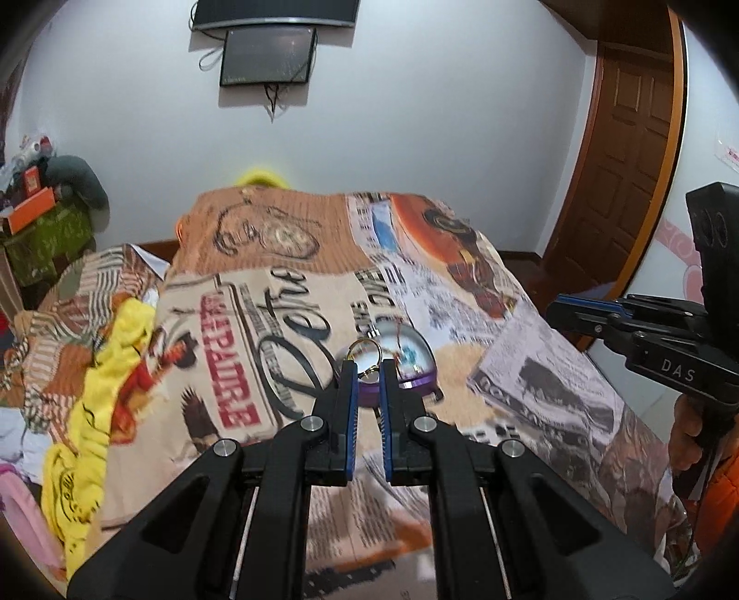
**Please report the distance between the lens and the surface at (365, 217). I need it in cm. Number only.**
76

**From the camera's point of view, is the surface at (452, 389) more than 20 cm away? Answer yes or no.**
yes

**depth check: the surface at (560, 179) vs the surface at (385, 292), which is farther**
surface at (560, 179)

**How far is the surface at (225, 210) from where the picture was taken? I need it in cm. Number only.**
52

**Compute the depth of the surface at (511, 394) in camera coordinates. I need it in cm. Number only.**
28

